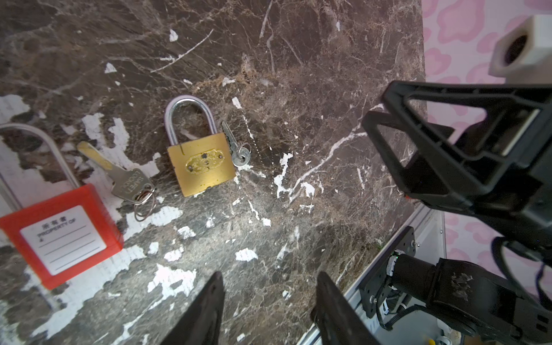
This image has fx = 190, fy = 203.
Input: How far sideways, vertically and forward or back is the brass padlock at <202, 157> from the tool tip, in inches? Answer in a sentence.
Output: You'd move 2.0 inches to the left, 1.1 inches up and 3.3 inches forward.
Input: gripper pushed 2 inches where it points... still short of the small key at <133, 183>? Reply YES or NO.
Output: YES.
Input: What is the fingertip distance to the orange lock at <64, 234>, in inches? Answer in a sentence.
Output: I'd put it at 4.8 inches.
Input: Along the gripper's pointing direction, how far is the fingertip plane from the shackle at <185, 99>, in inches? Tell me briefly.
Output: Something like 3.9 inches.
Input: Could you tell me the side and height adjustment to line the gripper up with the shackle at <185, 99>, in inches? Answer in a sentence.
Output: It needs 2.5 inches to the left and 2.6 inches up.
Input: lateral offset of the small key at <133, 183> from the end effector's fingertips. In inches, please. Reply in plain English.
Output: 3.9 inches to the left to line up with the small key at <133, 183>.
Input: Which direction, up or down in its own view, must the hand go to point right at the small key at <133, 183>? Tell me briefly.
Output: Up, as the camera sees it.
